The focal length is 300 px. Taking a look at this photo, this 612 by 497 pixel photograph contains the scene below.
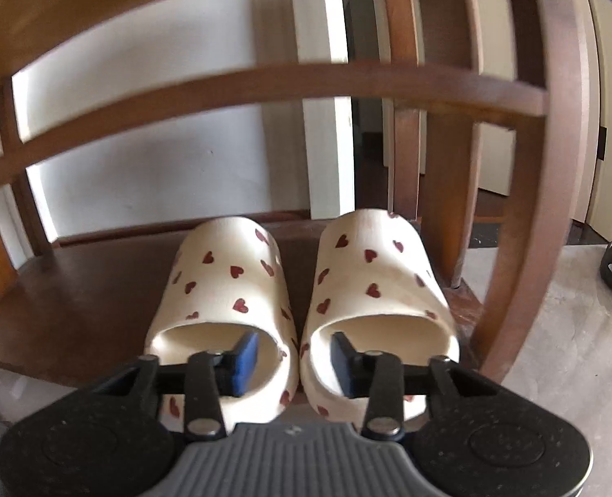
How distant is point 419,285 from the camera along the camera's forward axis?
0.151 metres

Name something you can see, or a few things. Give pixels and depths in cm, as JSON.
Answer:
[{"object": "curved rack post", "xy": [537, 194], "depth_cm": 13.3}]

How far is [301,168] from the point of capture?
0.490 metres

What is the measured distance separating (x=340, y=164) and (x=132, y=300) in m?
0.349

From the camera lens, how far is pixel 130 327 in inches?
9.50

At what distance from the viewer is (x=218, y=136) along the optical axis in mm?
465

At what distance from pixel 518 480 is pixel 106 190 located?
64.8 centimetres

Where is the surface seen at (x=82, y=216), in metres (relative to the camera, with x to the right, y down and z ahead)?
(-0.465, -0.076, 0.514)

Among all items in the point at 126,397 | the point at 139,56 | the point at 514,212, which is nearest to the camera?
the point at 126,397

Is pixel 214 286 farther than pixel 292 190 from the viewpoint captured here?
No

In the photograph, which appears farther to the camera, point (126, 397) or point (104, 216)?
point (104, 216)

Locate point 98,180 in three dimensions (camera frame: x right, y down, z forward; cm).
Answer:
(-40.1, -13.9, 48.5)

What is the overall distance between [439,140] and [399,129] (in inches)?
3.34

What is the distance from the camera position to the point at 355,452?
4.6 centimetres

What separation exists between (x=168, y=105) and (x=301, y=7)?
0.367m

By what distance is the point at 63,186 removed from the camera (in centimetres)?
48.1

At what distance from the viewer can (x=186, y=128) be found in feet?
1.494

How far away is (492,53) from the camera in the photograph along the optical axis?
26.71 inches
